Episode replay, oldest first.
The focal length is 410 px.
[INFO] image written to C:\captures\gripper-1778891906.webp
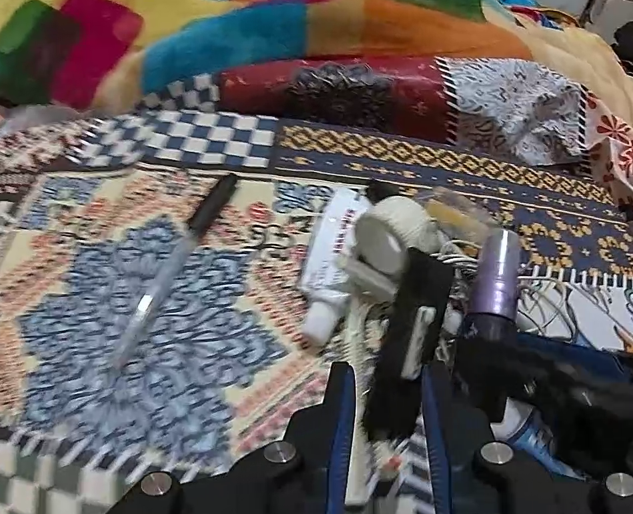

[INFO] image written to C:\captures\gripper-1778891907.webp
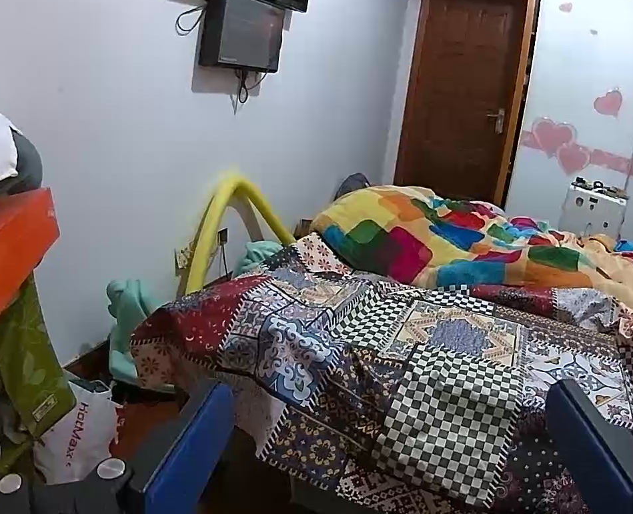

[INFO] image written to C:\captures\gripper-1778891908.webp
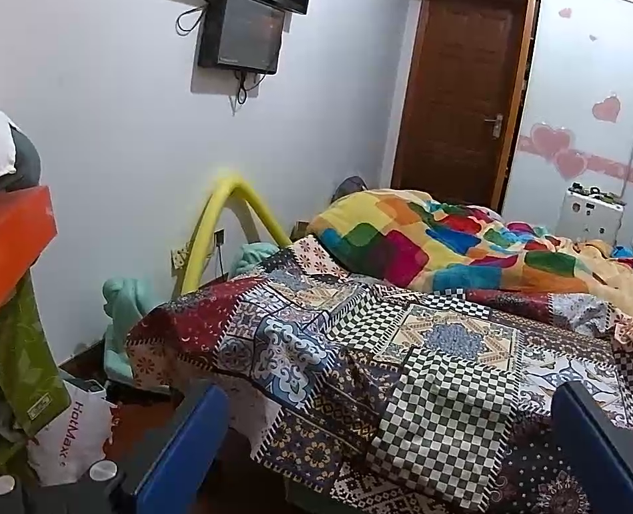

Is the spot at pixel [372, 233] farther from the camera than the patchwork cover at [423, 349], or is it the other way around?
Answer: the spot at pixel [372, 233]
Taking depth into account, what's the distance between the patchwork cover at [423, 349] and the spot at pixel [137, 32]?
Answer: 1195 mm
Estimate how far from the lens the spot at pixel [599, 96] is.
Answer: 1944 mm
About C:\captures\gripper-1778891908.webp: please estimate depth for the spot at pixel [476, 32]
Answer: 2711 mm
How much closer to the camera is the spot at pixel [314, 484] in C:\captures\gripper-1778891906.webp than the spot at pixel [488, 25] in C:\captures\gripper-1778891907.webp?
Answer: 2561 mm
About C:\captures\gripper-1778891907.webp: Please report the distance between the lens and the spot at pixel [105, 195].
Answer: 1147 mm
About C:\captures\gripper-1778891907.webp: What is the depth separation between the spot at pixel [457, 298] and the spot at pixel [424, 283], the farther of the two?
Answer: 156 mm
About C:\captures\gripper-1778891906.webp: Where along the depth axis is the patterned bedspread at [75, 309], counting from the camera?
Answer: 177 mm
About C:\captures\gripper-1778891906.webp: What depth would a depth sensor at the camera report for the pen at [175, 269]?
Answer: 198 mm
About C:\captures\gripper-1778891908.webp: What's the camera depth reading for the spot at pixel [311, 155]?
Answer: 2255 mm
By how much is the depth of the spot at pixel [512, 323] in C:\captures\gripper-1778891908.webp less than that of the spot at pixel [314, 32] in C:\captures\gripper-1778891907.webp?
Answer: 1095 mm
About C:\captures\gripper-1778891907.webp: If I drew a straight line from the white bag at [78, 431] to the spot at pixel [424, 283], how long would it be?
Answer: 960 mm
